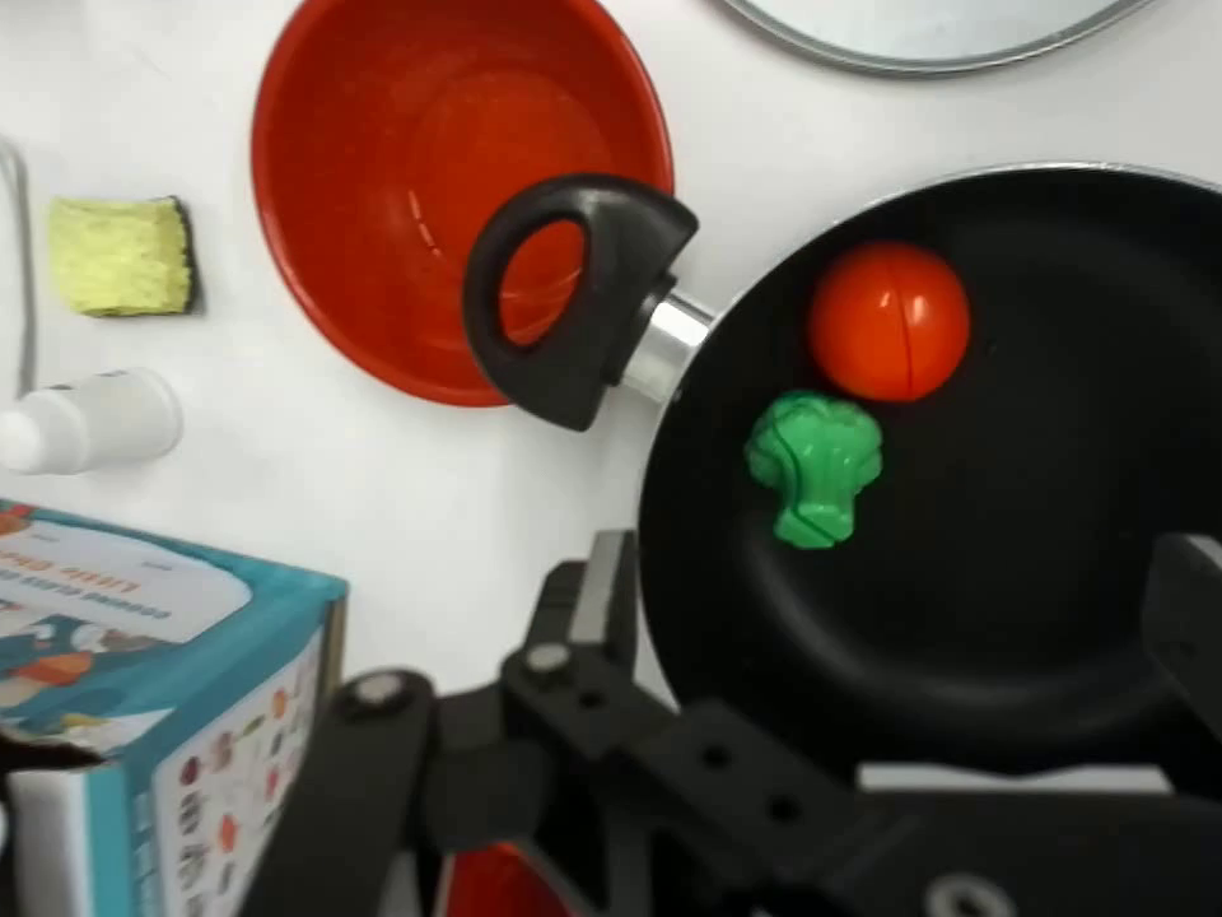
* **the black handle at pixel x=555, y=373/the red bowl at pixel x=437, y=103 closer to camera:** black handle
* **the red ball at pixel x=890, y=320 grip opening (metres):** 0.053
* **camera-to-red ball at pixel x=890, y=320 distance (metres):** 0.306
